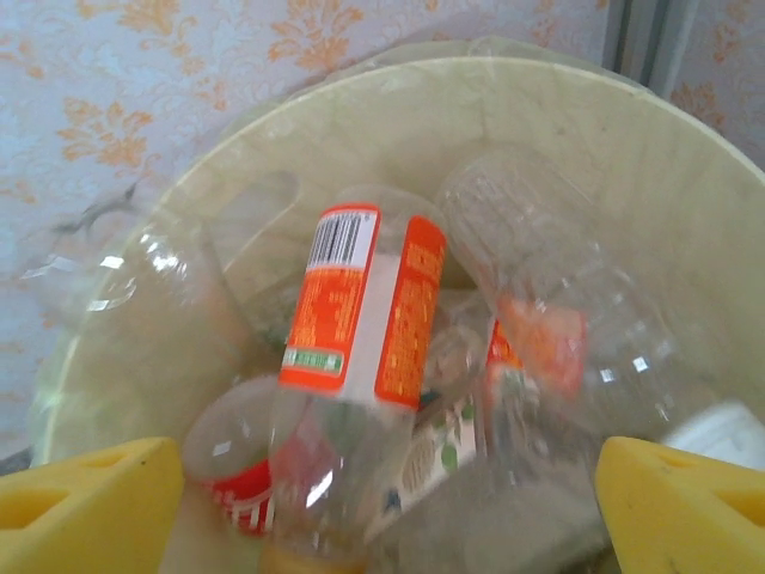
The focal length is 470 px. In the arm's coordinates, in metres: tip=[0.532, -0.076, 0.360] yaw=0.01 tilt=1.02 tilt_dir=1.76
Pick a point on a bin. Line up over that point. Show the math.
Bin: pixel (404, 114)
Spot straight below the gripper: (460, 503)
Gap right in the image ≈ -0.008 m
Gap up in the image ≈ 0.176 m
Image right, in the arm's axes = (cos(yaw), sin(yaw)) = (cos(0.01), sin(0.01)) = (1.000, 0.010)
Image up, in the arm's axes = (-sin(yaw), cos(yaw)) = (-0.010, 1.000)
Move = gap right · image right + gap up · image up = -0.008 · (1.000, 0.010) + 0.176 · (-0.010, 1.000) = (-0.010, 0.176) m
New position = tip + move = (0.532, -0.076) + (-0.010, 0.176) = (0.522, 0.100) m
Length of the move = √((-0.010)² + 0.176²) = 0.176 m
Lined up before moving (within 0.02 m)? 0.176 ≥ 0.02, so no
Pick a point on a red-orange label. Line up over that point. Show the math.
Red-orange label: pixel (412, 310)
Spot straight below the gripper: (460, 503)
Gap right in the image ≈ -0.008 m
Gap up in the image ≈ 0.067 m
Image right, in the arm's axes = (cos(yaw), sin(yaw)) = (cos(0.01), sin(0.01)) = (1.000, 0.010)
Image up, in the arm's axes = (-sin(yaw), cos(yaw)) = (-0.010, 1.000)
Move = gap right · image right + gap up · image up = -0.008 · (1.000, 0.010) + 0.067 · (-0.010, 1.000) = (-0.009, 0.067) m
New position = tip + move = (0.532, -0.076) + (-0.009, 0.067) = (0.523, -0.009) m
Length of the move = √((-0.009)² + 0.067²) = 0.068 m
Lined up before moving (within 0.02 m)? 0.068 ≥ 0.02, so no
